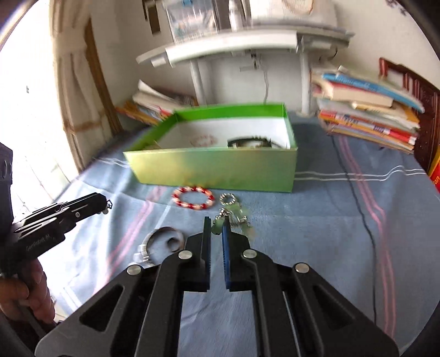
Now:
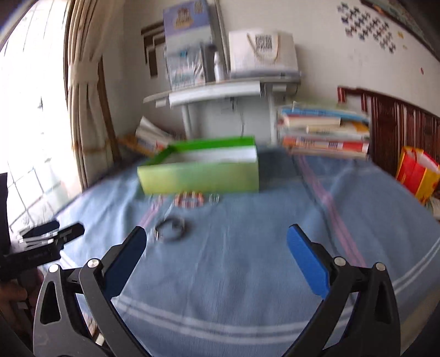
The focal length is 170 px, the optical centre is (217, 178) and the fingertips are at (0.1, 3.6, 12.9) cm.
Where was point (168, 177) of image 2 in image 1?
[167, 166]
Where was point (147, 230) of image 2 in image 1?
[136, 244]
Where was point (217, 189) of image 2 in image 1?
[234, 184]
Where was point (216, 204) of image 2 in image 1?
[230, 209]
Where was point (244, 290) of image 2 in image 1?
out of view
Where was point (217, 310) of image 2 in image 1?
out of view
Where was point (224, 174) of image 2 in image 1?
[245, 164]
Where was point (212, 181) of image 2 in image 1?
[228, 174]
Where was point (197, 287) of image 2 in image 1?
[193, 347]
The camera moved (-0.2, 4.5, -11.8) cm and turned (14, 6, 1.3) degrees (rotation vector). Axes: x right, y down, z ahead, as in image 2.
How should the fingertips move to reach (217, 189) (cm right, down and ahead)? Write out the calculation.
Match in image 1: (234, 184)
Lens distortion: small
With the camera's turn undone = (234, 184) rotated by (-14, -6, -1.3) degrees = (217, 227)
Parallax in y = 227 - 189 = 38 px
Pixels from centre = 227 - 178 = 49 px
Depth = (focal length * move down - pixels from centre * move ahead) / parallax = (170 * 4.5 - 49 * (-11.8)) / 38 = (765 - (-578.2)) / 38 = 1343.2 / 38 = 35.3 cm
Right of the camera = (x - centre x) * depth / focal length = (217 - 217) * 35.3 / 170 = 0.0 cm
Down from the camera = (y - centre y) * depth / focal length = (189 - 178) * 35.3 / 170 = 2.3 cm
From the fingertips = (right, down, depth) - fingertips = (0.0, 2.3, 35.3) - (0.1, 3.6, 12.9) = (-0.1, -1.3, 22.4) cm
Would closing now pinch that exact spot? no
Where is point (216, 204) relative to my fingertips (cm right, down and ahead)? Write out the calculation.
Match in image 1: (230, 209)
Lens distortion: small
With the camera's turn undone = (230, 209) rotated by (-14, -6, -1.3) degrees = (214, 255)
Parallax in y = 255 - 204 = 51 px
Pixels from centre = 255 - 178 = 77 px
Depth = (focal length * move down - pixels from centre * move ahead) / parallax = (170 * 4.5 - 77 * (-11.8)) / 51 = (765 - (-908.6)) / 51 = 1673.6 / 51 = 32.8 cm
Right of the camera = (x - centre x) * depth / focal length = (216 - 217) * 32.8 / 170 = -0.2 cm
Down from the camera = (y - centre y) * depth / focal length = (204 - 178) * 32.8 / 170 = 5.0 cm
From the fingertips = (right, down, depth) - fingertips = (-0.2, 5.0, 32.8) - (0.1, 3.6, 12.9) = (-0.3, 1.4, 19.9) cm
Would closing now pinch that exact spot? no
